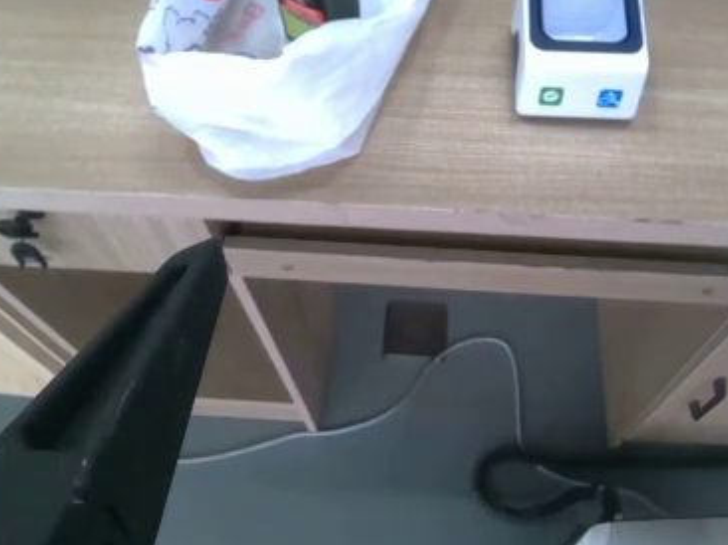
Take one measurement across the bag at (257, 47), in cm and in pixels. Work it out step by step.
True span ≈ 19.3 cm
Opposite edges: (138, 47), (404, 47)
Apparent span = 404 - 138 = 266 px
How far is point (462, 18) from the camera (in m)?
0.585
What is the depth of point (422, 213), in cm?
48.6
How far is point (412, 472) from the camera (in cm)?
109.6
